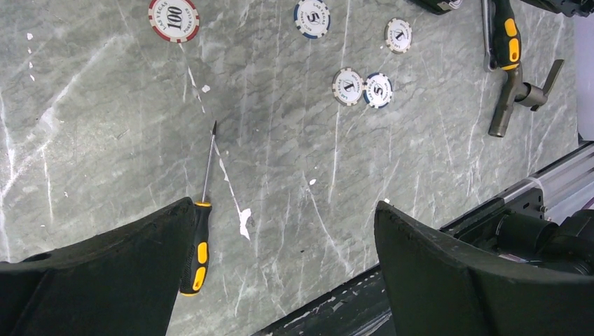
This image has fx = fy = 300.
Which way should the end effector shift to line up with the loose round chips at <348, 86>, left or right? right
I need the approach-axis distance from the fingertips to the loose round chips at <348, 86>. approx. 197 mm
